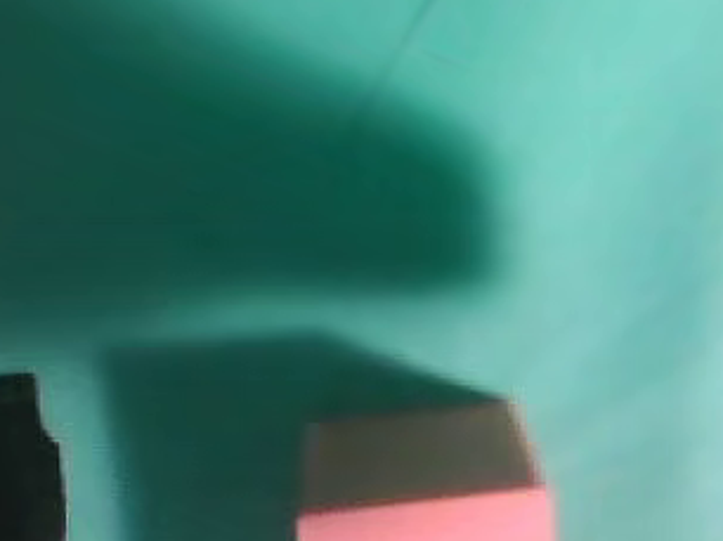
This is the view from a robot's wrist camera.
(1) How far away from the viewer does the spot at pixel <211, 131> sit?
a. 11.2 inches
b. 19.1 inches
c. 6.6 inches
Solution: c
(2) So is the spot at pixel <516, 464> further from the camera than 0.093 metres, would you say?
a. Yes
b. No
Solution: a
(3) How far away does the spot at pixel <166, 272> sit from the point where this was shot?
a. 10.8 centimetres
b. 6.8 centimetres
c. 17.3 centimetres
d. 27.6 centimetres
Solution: c
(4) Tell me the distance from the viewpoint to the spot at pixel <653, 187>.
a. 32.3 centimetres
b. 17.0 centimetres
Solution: b
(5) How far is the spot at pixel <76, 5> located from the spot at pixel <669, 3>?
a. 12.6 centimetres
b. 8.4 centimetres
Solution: b
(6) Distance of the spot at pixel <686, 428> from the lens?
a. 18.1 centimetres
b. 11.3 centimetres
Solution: a
